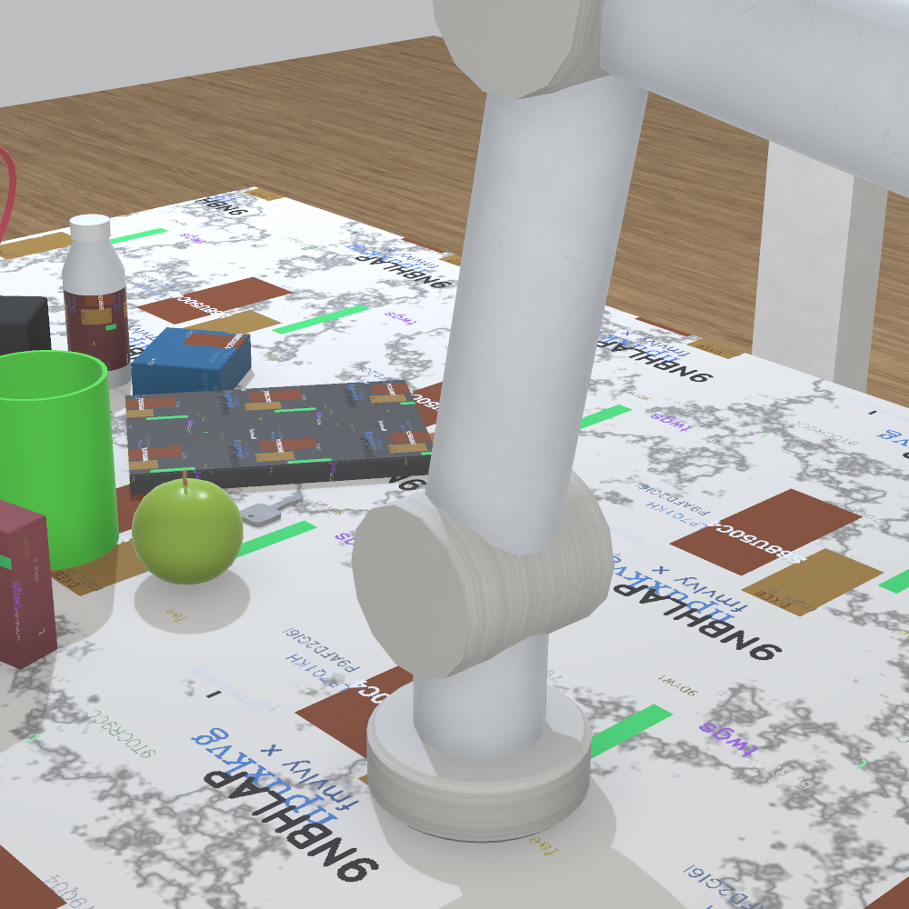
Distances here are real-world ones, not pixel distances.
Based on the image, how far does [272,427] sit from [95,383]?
0.21m

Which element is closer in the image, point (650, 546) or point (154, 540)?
point (154, 540)

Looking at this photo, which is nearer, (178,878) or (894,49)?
(894,49)

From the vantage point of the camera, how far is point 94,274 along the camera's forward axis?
4.529ft

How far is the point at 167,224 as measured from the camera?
1.82m

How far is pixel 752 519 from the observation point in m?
1.22

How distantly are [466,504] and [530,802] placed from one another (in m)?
0.16

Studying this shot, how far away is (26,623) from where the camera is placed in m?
1.02

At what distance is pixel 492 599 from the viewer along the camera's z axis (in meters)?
0.83

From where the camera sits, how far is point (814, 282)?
118.90 inches

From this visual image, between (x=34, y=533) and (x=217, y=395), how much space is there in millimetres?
373

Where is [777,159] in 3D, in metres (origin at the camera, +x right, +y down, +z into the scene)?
(0.534, -0.487, 3.008)

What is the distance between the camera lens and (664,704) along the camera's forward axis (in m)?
1.00

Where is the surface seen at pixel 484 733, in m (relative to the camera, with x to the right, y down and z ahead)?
(0.015, 0.135, 0.882)

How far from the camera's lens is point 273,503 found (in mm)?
1233

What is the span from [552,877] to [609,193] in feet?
1.07

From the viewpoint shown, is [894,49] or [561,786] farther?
[561,786]
